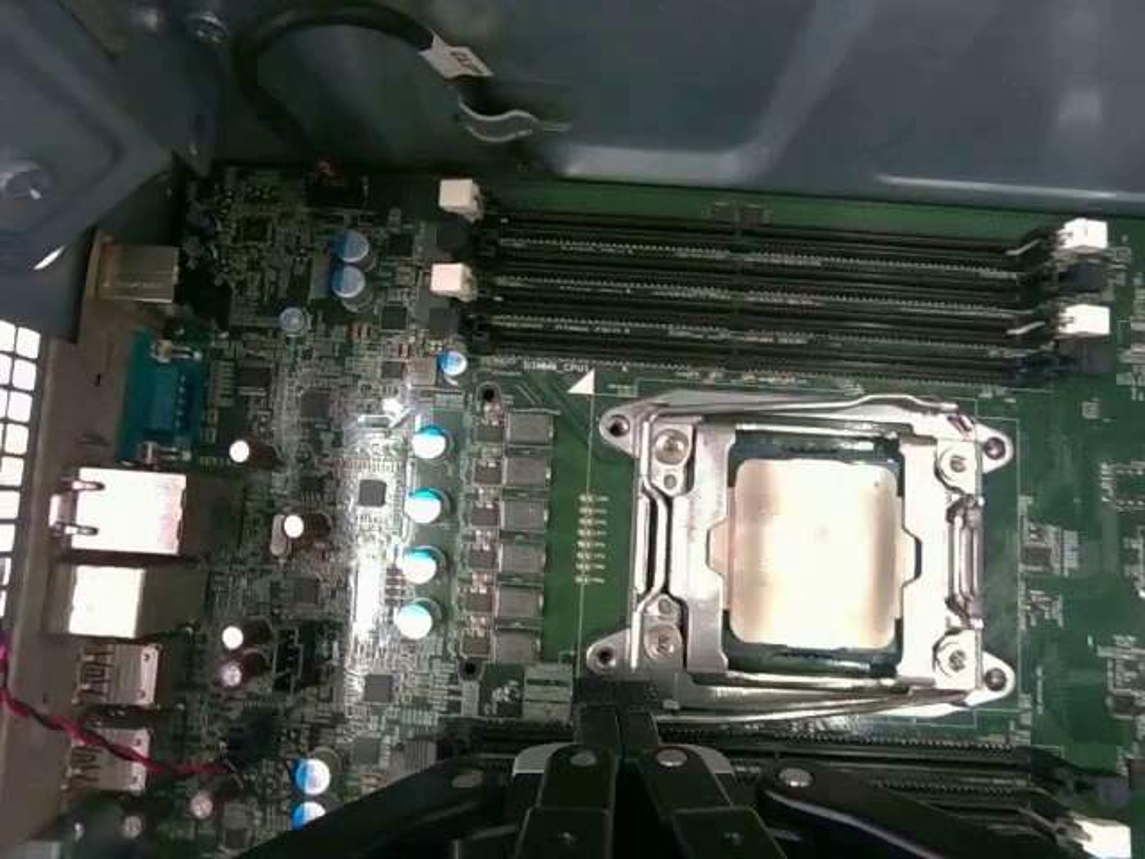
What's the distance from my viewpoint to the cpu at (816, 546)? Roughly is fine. Approximately 17 centimeters
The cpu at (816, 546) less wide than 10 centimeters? Yep
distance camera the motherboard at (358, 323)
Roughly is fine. Approximately 18 centimeters
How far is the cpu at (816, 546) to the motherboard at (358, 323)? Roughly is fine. Approximately 13 centimeters
